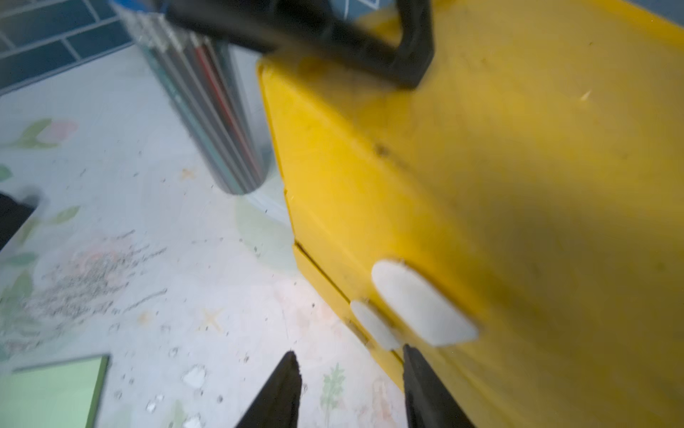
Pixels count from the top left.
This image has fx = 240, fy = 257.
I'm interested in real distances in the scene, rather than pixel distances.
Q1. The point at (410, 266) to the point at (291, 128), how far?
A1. roughly 6.8 centimetres

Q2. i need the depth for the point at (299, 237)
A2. roughly 18.9 centimetres

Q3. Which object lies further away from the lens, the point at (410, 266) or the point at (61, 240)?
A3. the point at (61, 240)

